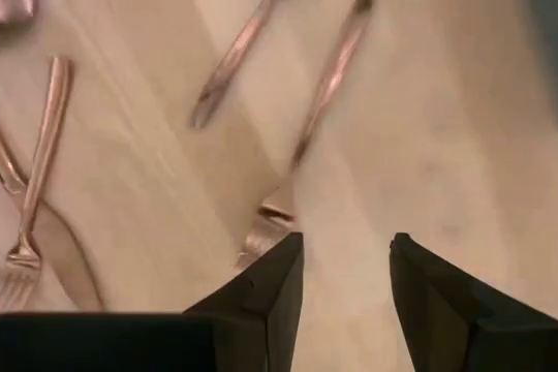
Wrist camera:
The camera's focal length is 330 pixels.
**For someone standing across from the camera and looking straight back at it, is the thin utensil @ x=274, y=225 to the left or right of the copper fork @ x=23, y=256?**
left

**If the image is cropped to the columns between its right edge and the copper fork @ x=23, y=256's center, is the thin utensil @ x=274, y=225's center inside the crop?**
yes

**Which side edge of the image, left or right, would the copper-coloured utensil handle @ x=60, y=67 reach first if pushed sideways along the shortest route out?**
left

